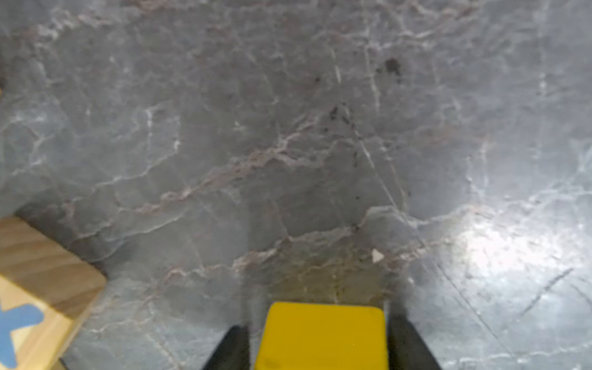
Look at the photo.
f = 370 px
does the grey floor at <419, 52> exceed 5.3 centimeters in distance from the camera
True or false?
true

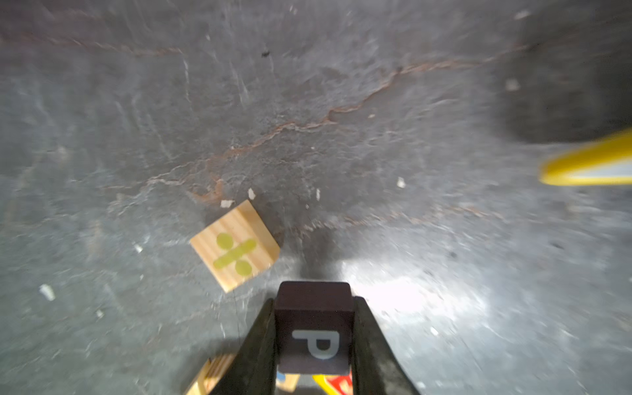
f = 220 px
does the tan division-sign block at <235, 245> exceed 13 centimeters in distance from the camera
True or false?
false

